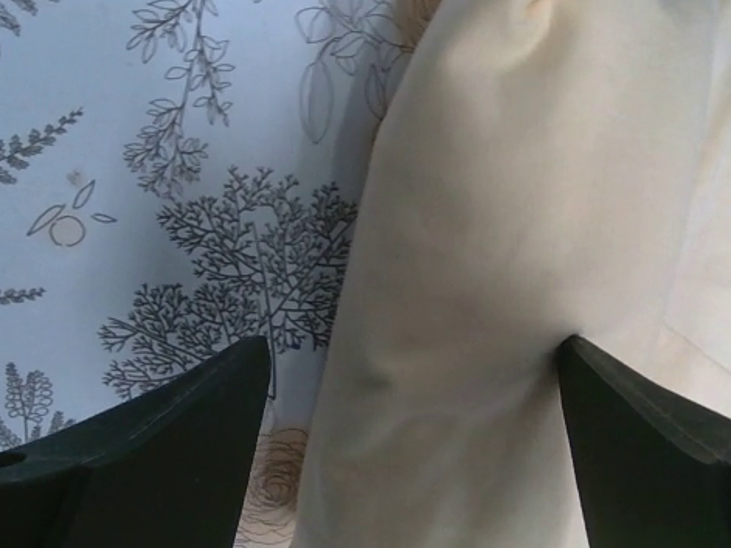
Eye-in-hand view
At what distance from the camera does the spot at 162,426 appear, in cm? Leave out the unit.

9.2

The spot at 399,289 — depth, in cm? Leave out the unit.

13.9

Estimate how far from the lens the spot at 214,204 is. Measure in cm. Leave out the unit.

15.8

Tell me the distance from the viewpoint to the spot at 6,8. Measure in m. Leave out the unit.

0.138

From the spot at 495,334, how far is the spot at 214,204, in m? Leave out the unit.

0.077

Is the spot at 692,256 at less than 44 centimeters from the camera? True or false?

true

